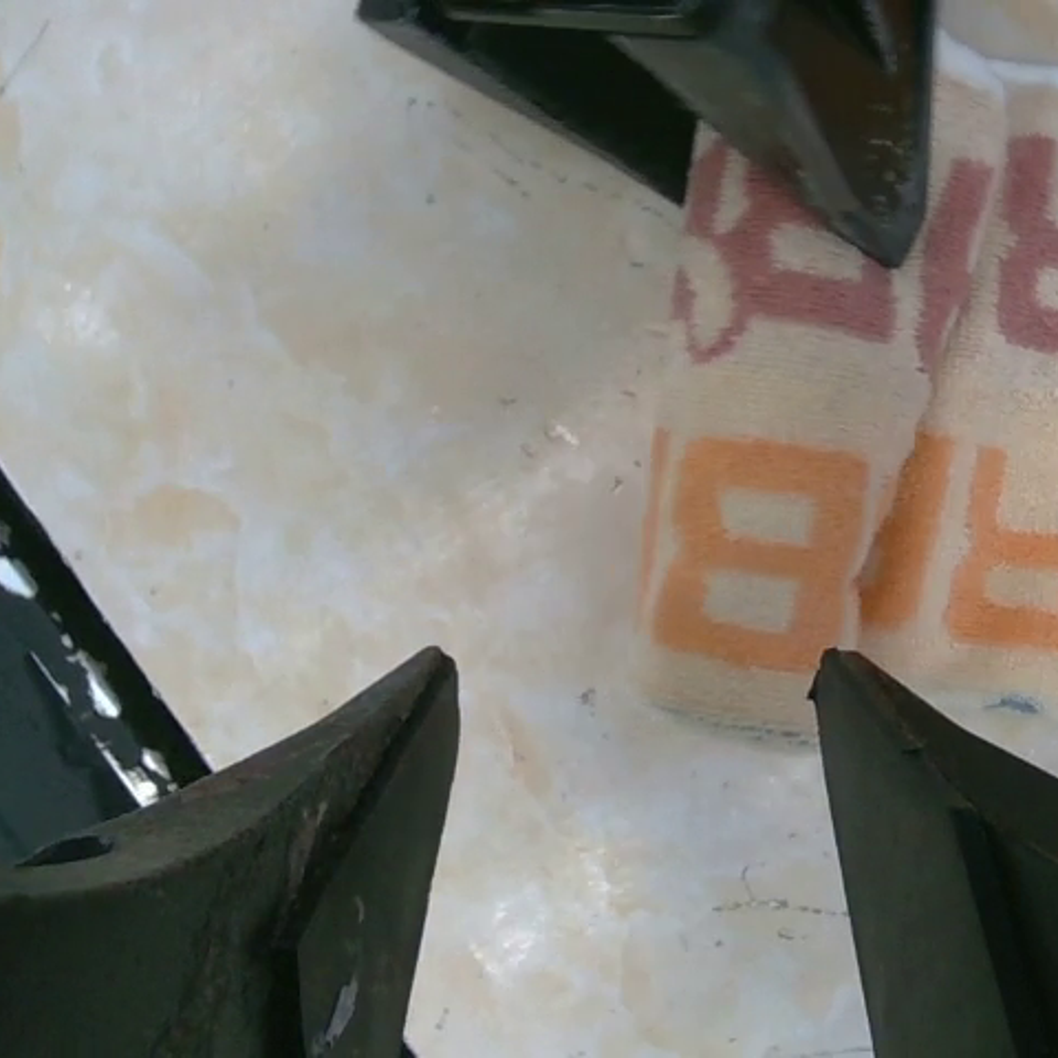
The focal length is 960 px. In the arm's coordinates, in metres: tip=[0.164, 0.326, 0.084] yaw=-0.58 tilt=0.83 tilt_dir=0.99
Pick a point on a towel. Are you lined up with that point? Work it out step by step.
Towel: at (951, 428)
Where the gripper would land if lowered vertically: (648, 632)
Error right in the image ≈ 0.062 m
Error up in the image ≈ 0.041 m
Image right, in the arm's axes = (cos(yaw), sin(yaw)) = (cos(-0.58), sin(-0.58)) = (0.836, -0.548)
Image up, in the arm's axes = (-sin(yaw), cos(yaw)) = (0.548, 0.836)
Move = error right × image right + error up × image up = 0.062 × (0.836, -0.548) + 0.041 × (0.548, 0.836) = (0.074, 0.000) m
Goal = tip + move = (0.164, 0.326) + (0.074, 0.000) = (0.238, 0.326) m
Distance to move = √(0.074² + 0.000²) = 0.074 m
Lined up (within 0.02 m)? 0.074 ≥ 0.02, so no
